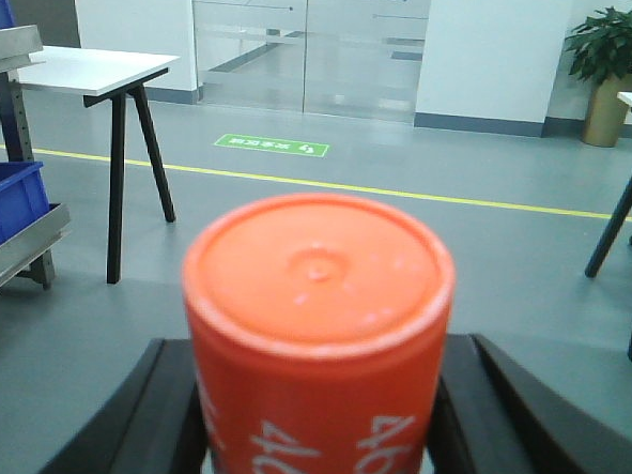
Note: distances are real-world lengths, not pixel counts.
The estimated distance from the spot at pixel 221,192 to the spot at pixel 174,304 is 104.7 centimeters.
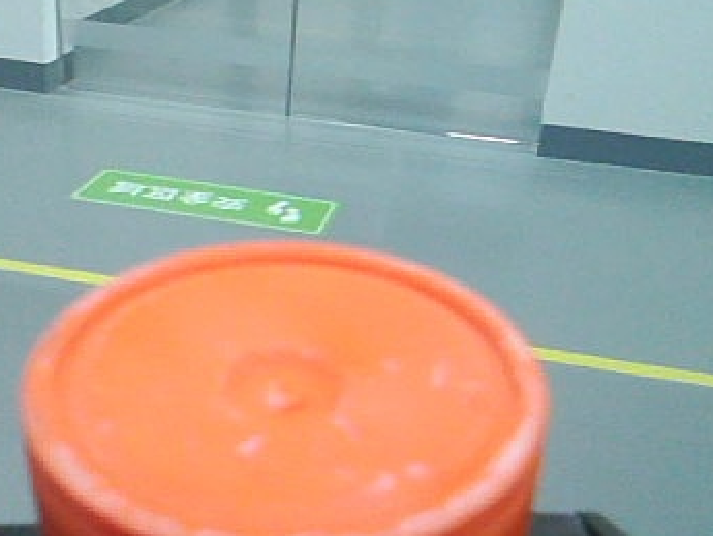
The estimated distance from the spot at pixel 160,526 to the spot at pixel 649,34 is 342.5 centimeters.
